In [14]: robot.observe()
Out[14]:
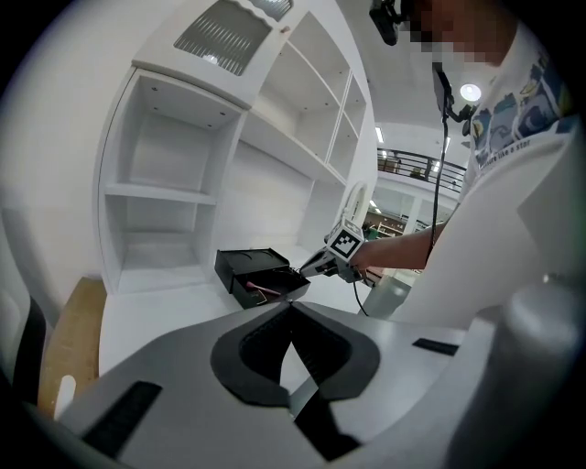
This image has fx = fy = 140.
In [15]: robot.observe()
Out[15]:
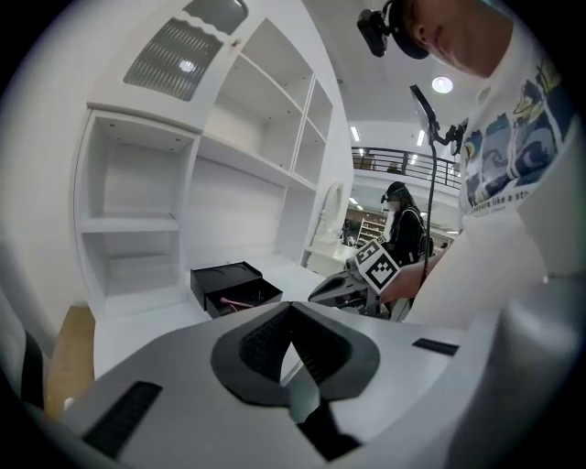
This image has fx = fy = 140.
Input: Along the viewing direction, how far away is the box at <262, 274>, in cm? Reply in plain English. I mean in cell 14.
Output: 45.1 cm or so.
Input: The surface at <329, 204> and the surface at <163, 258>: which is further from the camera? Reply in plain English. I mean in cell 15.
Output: The surface at <329, 204> sits farther back.
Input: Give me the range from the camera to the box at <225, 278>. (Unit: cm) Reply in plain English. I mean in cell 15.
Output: It's about 46.1 cm away.
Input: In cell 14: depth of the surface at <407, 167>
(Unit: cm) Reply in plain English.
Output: That's 314.8 cm.
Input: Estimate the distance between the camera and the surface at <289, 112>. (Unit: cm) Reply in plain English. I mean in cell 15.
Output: 52.9 cm from the camera.
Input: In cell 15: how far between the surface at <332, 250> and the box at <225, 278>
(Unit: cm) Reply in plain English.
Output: Around 134.3 cm, point to point.
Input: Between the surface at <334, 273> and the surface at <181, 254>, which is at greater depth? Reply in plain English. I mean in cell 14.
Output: The surface at <181, 254> is the farther one.
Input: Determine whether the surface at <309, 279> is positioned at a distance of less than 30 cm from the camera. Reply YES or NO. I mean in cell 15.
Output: NO.
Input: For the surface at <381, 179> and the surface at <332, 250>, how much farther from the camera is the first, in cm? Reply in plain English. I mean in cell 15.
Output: The gap is 192.6 cm.
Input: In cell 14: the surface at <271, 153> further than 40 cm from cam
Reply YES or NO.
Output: YES.
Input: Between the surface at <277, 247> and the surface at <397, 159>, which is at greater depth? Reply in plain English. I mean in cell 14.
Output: The surface at <397, 159> is farther.
